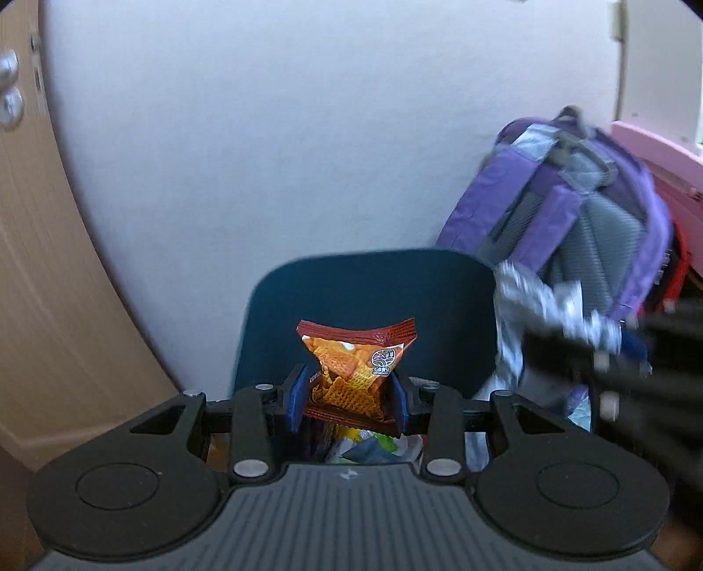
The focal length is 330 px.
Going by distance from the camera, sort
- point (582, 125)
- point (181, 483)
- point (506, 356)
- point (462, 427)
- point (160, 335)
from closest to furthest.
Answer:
1. point (181, 483)
2. point (462, 427)
3. point (506, 356)
4. point (582, 125)
5. point (160, 335)

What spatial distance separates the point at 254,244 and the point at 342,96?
0.923 feet

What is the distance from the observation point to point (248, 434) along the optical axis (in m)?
0.071

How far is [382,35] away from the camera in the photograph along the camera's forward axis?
347mm

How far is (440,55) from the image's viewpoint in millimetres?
368

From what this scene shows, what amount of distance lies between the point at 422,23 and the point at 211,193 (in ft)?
1.344

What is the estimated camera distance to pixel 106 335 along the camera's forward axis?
0.493 m

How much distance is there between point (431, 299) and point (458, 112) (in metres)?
0.306

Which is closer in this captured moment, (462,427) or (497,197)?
(462,427)

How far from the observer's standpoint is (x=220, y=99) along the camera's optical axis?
381mm

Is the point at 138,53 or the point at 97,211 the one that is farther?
the point at 97,211

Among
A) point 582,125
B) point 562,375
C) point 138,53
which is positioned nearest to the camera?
point 562,375

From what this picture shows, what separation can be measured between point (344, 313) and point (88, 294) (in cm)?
45.0

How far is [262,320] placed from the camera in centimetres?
28.2

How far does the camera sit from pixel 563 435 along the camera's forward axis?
0.062 metres

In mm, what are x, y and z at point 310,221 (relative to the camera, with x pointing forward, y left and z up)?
(528, 62, 117)

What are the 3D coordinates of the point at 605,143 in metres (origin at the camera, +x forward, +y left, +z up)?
(0.251, -0.283, 0.165)

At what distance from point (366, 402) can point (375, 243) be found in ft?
1.515

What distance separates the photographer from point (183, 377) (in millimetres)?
741

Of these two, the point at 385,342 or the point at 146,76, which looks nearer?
the point at 385,342

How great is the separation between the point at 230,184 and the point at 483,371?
1.421 ft

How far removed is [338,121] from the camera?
427mm

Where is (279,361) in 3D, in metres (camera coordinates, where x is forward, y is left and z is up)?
(0.312, 0.067, -0.066)
